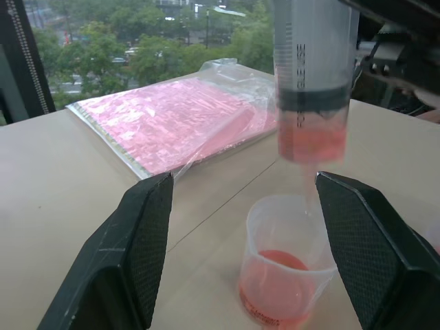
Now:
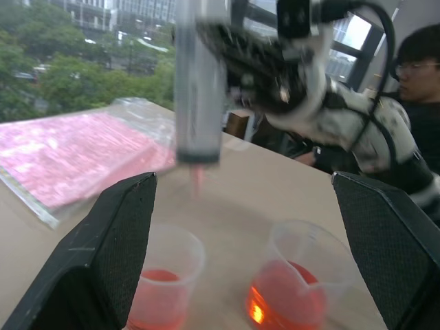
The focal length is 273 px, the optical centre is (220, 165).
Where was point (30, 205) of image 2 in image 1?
[136, 171]
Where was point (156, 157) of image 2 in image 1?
[254, 120]
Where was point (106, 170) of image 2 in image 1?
[203, 135]
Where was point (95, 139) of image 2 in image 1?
[189, 105]
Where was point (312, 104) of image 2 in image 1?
out of view
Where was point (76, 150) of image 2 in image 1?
[172, 117]
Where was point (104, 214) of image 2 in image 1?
on the gripper
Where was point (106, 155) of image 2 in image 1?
[202, 119]
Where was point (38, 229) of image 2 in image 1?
hidden
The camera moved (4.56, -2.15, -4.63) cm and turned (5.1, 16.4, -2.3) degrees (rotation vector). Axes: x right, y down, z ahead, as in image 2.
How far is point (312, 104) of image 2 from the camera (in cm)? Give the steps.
Same point in image 1: out of view, so can't triangulate
Depth by eye: about 21.7 cm
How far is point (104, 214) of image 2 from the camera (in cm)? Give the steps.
Same point in image 1: it moves with the camera, so can't triangulate
Depth by eye: about 6.7 cm
